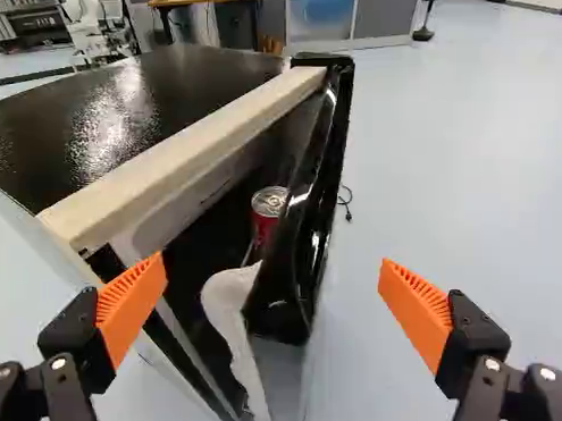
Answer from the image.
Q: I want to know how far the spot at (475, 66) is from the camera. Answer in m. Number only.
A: 2.94
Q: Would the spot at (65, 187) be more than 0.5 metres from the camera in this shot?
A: No
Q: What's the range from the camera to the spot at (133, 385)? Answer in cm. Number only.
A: 79
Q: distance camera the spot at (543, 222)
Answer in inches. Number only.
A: 49
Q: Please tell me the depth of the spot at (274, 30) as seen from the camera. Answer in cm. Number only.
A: 316
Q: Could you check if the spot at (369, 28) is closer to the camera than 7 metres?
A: Yes
